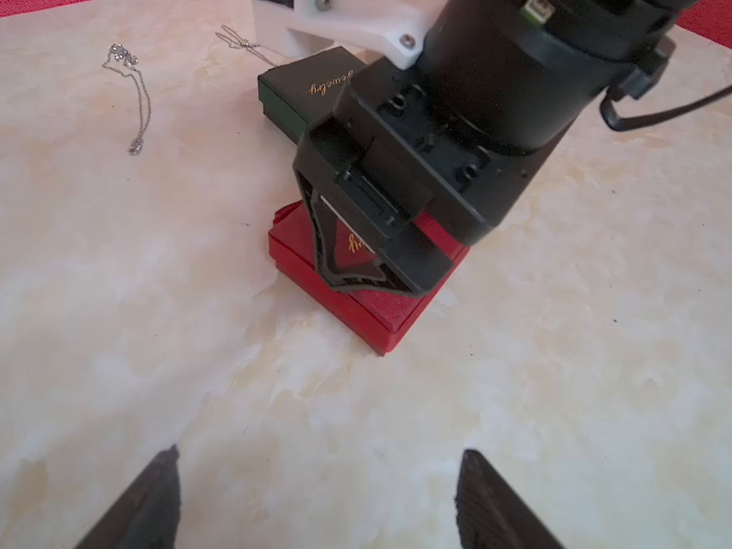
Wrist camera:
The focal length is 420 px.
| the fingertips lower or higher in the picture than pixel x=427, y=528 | higher |
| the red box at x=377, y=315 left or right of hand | right |
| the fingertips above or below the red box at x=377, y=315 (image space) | below |
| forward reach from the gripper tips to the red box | 99mm |
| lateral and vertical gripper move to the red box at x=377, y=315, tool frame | 26mm to the right / 38mm down |
